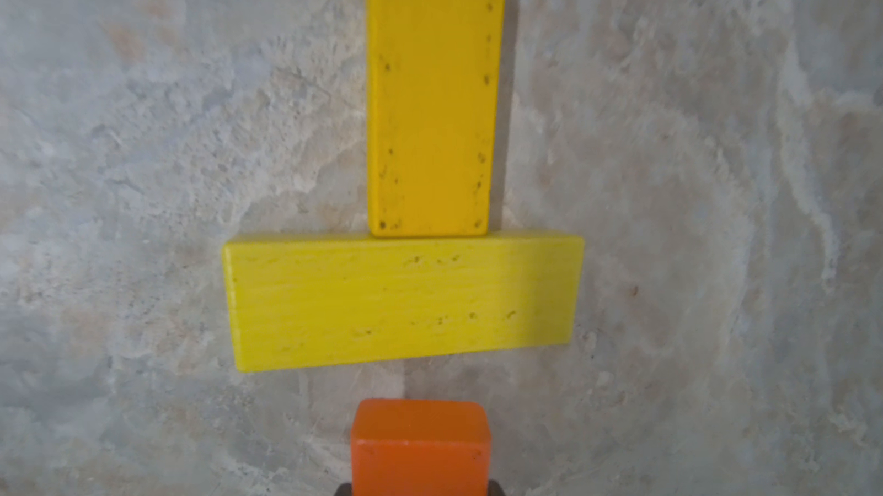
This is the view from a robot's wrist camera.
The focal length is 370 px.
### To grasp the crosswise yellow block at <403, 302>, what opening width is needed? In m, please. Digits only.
0.029

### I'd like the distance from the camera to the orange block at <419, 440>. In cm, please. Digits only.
7.7

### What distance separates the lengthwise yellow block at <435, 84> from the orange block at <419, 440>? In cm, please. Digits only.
7.4

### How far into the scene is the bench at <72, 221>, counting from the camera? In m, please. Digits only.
0.086

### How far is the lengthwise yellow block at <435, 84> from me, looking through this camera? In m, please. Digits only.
0.085

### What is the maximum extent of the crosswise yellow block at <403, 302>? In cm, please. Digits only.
9.1

